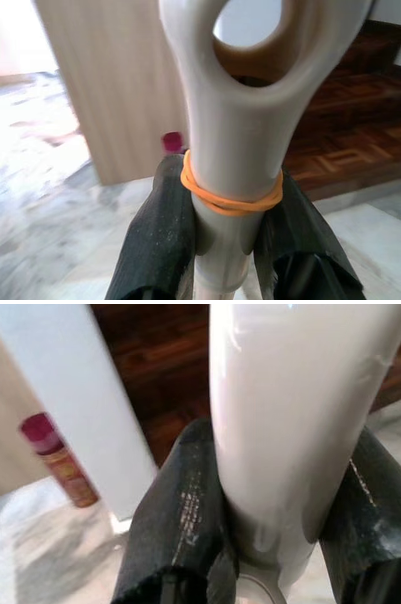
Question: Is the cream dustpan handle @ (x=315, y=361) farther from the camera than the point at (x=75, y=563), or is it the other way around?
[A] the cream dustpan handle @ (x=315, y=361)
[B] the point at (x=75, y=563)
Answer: [B]

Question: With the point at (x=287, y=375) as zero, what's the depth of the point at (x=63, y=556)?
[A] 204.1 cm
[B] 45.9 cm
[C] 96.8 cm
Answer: [C]

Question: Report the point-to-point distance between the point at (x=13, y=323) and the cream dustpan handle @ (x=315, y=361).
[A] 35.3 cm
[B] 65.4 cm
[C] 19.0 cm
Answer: [B]

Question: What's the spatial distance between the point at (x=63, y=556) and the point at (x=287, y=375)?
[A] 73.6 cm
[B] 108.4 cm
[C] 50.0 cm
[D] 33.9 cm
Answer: [B]

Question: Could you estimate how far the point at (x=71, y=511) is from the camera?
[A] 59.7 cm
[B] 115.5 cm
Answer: [B]

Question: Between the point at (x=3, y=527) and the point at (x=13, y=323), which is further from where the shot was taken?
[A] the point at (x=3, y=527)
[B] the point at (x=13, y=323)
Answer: [A]

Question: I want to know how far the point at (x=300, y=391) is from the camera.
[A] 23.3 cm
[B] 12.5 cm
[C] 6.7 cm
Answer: [C]

